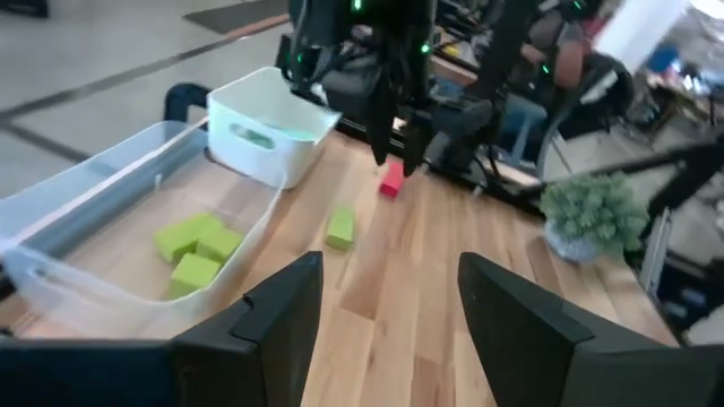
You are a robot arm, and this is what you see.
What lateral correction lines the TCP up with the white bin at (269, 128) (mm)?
left: 122 millimeters

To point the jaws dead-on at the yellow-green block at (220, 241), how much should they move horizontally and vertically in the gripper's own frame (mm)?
left: 141 millimeters / down: 87 millimeters

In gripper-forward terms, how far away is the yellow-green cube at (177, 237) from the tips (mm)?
205 millimeters

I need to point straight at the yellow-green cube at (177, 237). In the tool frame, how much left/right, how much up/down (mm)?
left: 182 millimeters / down: 85 millimeters

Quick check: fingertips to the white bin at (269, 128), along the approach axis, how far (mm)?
336 millimeters

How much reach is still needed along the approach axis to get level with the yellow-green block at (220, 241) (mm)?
202 millimeters

